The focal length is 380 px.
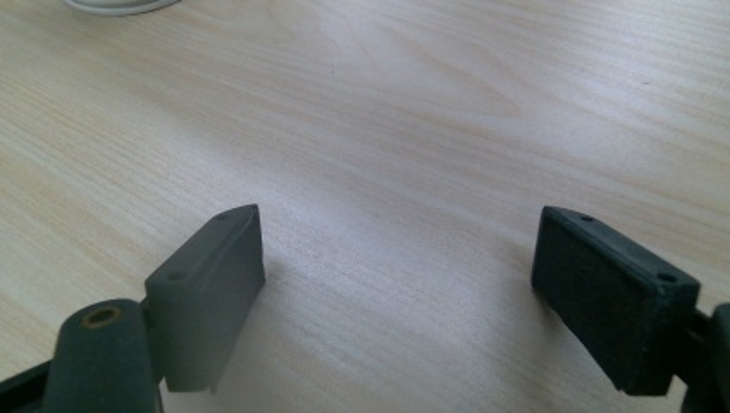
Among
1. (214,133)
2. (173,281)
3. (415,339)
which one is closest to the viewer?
(173,281)

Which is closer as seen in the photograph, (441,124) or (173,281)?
(173,281)

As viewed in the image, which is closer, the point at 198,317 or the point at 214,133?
the point at 198,317

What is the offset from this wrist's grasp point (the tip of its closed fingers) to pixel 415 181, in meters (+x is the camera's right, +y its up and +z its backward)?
(0.008, 0.014, -0.008)

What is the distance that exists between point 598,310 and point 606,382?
35 millimetres

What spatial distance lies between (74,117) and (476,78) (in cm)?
14.8

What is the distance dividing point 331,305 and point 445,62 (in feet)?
0.339

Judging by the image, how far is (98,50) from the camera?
151mm

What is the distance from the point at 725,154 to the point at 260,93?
0.162 m

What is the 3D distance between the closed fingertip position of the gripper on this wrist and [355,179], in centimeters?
2.1

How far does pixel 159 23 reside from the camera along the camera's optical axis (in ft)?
0.525

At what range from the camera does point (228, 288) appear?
71 mm

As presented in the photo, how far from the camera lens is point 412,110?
0.442ft

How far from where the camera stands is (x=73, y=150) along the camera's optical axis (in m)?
0.127

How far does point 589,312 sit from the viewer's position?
7.2cm

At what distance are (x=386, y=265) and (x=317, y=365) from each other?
0.032 metres

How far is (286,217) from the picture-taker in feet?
0.374

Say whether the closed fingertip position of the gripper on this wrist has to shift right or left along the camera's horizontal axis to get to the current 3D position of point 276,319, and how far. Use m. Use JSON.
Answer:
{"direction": "left", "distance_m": 0.032}

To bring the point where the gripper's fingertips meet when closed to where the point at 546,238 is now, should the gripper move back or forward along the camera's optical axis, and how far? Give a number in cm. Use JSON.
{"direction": "back", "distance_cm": 2.8}

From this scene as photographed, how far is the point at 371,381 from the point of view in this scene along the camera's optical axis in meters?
0.091

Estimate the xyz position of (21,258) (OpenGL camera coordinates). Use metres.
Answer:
(-0.099, -0.015, -0.107)

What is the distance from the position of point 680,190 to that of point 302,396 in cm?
12.9

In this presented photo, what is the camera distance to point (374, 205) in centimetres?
11.6

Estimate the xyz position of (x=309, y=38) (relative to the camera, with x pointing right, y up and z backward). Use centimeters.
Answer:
(-2.3, 6.9, -15.5)

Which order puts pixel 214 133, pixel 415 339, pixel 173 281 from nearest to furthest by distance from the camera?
pixel 173 281 → pixel 415 339 → pixel 214 133

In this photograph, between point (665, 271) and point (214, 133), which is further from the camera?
point (214, 133)

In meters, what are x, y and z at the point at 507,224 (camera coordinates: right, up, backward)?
(0.043, -0.006, -0.112)
